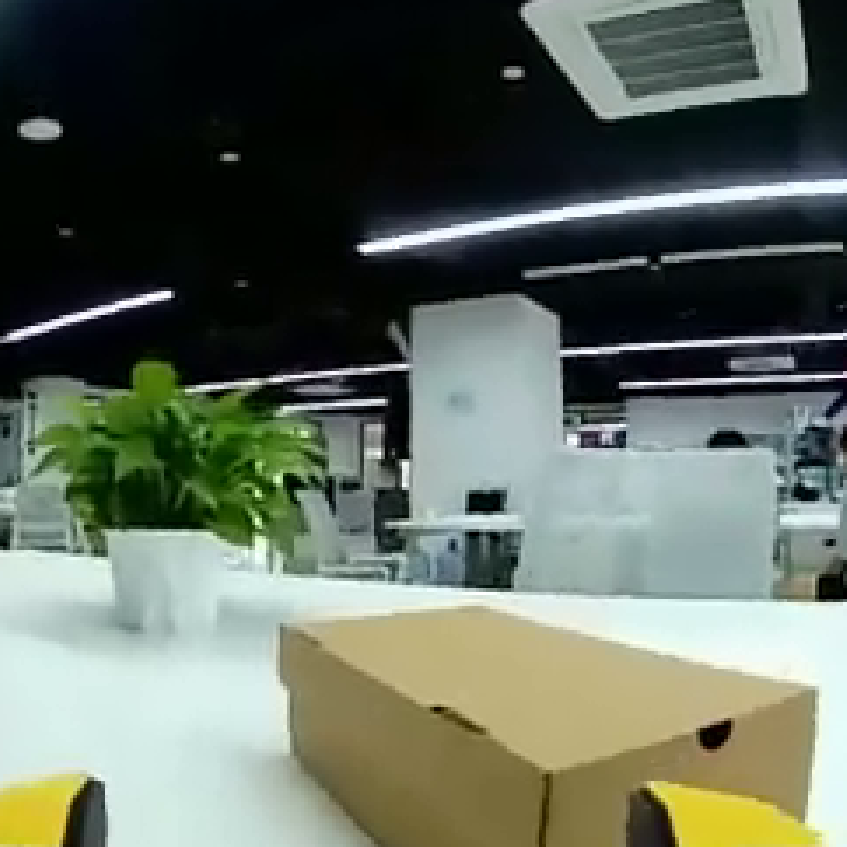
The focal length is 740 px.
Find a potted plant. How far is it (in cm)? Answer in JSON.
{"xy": [169, 470], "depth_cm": 85.0}
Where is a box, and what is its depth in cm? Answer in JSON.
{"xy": [481, 740], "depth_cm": 24.9}
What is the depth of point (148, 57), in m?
2.662
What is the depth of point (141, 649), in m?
0.794
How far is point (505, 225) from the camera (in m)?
4.152
